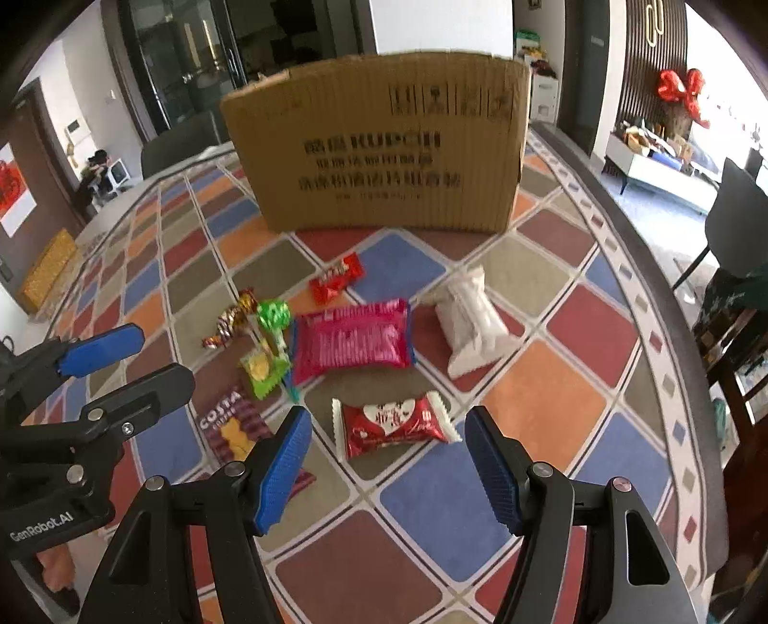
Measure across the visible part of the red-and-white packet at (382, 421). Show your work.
True size ≈ 6.0 cm
Edge pixels: (333, 430), (446, 411)
Size in the image = √((446 - 333)² + (430 - 411)²) = 115 px
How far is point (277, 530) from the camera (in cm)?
12.9
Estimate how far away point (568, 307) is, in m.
0.190
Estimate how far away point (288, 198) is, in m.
0.234
